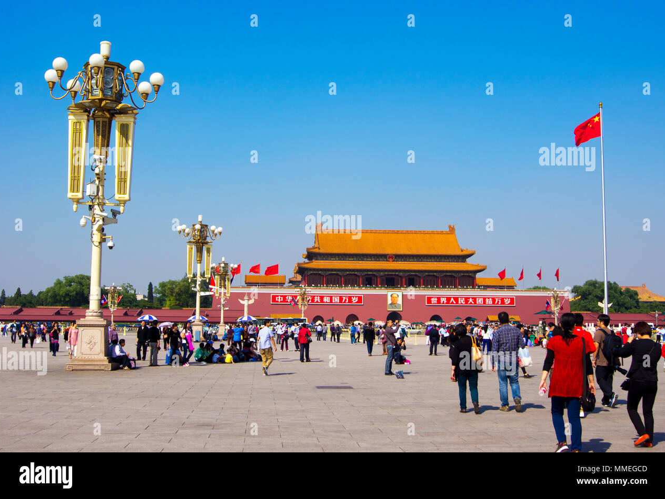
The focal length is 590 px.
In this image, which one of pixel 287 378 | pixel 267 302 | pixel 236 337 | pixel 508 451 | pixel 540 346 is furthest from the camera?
pixel 267 302

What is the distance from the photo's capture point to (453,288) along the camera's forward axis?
62.1 meters

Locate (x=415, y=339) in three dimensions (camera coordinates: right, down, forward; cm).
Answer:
(525, 569, 3740)

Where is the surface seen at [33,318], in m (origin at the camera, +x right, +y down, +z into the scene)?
(-26.75, 6.19, 53.10)

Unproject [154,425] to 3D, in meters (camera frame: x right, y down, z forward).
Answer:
(-2.26, 2.23, 7.50)

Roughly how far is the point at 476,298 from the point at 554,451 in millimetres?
57186

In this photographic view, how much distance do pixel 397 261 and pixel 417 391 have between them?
52.3m

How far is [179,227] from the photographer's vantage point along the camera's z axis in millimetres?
30823

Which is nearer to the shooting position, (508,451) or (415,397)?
(508,451)

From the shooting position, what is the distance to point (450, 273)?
206 ft

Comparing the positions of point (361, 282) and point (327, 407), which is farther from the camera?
point (361, 282)

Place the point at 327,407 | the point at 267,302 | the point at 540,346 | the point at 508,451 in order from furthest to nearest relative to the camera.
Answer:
the point at 267,302 → the point at 540,346 → the point at 327,407 → the point at 508,451

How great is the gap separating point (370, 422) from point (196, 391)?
4.57 meters

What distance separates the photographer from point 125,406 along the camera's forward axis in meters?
9.21

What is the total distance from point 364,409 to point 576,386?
397 cm

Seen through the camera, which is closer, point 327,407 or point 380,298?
point 327,407

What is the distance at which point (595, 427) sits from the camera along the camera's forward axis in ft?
25.8

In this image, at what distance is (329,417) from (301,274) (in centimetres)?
5442

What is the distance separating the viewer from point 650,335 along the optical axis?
6815mm

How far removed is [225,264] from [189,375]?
87.2ft

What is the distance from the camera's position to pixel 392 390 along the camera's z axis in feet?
38.9

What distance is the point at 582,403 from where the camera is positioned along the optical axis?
828 centimetres

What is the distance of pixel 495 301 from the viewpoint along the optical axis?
6154cm
